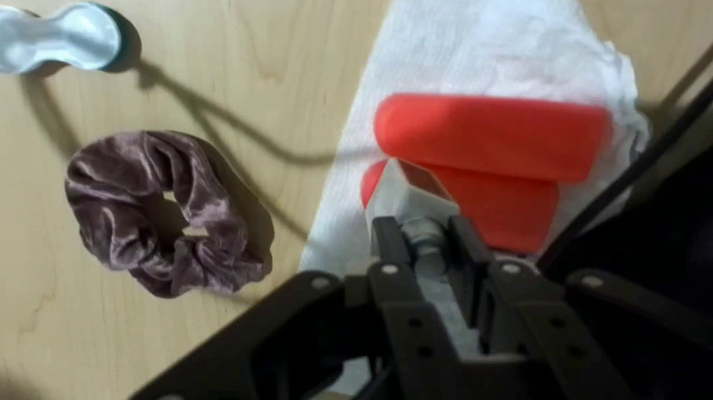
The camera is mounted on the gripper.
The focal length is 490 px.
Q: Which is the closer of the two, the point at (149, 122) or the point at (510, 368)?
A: the point at (510, 368)
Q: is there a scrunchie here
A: yes
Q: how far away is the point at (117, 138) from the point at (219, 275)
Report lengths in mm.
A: 87 mm
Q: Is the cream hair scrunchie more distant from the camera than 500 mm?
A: not in view
